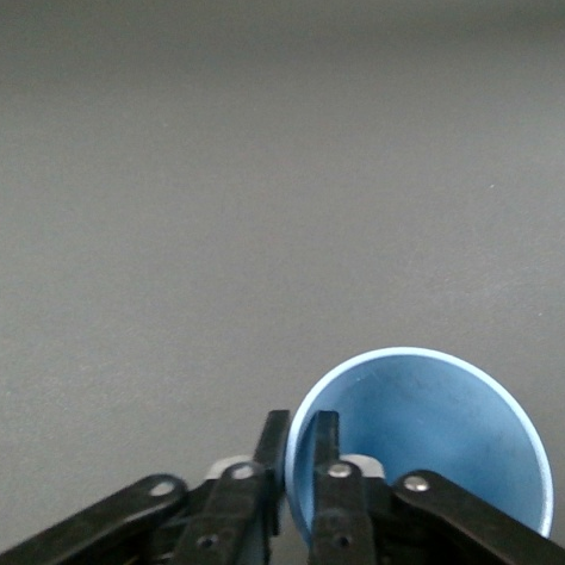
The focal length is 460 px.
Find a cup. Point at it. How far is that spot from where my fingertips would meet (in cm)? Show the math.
Where the fingertips would meet: pixel (304, 458), depth: about 16.4 cm
Cup: pixel (427, 440), depth: about 18.8 cm
Ahead = object depth - fingertip depth = 18.8 - 16.4 = 2.4 cm
Right of the fingertips: about 4.8 cm
Down from the fingertips: about 0.2 cm
Distance = sqrt(ahead^2 + right^2 + down^2) = sqrt(2.4^2 + 4.8^2 + 0.2^2) = 5.4 cm
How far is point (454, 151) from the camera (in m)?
0.30
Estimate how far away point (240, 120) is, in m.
0.29
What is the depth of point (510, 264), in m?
0.28
